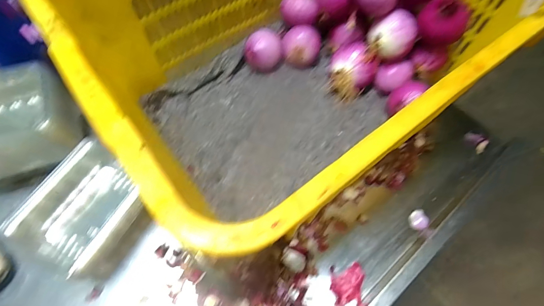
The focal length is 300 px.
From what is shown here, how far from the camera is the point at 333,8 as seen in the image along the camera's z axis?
0.583m

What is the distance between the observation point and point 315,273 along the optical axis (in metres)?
0.474

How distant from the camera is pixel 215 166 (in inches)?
21.20

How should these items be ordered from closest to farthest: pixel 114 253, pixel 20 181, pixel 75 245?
pixel 75 245 < pixel 114 253 < pixel 20 181

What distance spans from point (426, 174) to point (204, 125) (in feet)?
1.435

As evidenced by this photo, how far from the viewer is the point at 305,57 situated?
61.8 cm

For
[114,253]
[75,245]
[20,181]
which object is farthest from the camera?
[20,181]

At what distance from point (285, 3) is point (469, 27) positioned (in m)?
0.351

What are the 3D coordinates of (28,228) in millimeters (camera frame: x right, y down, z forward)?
(-355, 111, 439)

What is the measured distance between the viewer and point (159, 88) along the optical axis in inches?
22.38

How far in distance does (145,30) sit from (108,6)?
0.231 ft

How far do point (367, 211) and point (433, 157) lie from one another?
182mm

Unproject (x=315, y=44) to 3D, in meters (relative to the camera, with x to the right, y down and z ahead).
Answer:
(0.091, -0.225, 0.624)

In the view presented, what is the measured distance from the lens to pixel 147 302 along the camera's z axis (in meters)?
0.445

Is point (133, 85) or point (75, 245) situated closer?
point (75, 245)

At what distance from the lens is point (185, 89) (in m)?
0.601

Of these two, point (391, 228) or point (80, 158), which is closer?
point (80, 158)

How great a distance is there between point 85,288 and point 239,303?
0.776 feet

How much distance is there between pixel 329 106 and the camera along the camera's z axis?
0.616 m

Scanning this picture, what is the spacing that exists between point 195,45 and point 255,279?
1.424ft

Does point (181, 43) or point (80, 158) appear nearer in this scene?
point (80, 158)

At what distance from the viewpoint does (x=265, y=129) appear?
582mm

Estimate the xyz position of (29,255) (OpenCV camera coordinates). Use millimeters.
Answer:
(-355, 150, 441)
